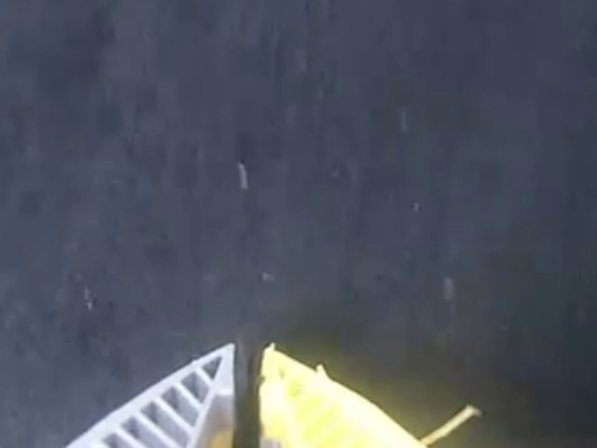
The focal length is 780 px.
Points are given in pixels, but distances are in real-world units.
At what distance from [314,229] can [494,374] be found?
0.044 metres

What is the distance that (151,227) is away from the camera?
15.0 centimetres

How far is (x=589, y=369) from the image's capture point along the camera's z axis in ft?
0.472

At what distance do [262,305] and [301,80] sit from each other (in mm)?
44

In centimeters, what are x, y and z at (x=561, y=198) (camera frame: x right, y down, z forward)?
(5.0, -0.5, 14.7)

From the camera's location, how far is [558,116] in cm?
14.8

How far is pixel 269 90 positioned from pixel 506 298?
0.060m

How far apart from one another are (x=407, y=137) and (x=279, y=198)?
0.027 metres

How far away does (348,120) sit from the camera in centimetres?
15.0

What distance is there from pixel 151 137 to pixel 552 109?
0.253 feet

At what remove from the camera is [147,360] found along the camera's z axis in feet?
0.485

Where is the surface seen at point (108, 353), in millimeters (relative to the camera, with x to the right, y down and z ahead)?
(-36, 24, 148)

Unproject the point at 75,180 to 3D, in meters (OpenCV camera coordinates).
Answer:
(-0.042, -0.008, 0.151)

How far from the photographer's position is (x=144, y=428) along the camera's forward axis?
10.5cm

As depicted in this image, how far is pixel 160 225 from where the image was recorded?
0.150 m

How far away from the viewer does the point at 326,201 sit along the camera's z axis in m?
0.149

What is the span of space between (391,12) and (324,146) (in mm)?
29

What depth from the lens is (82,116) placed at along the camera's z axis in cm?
15.2
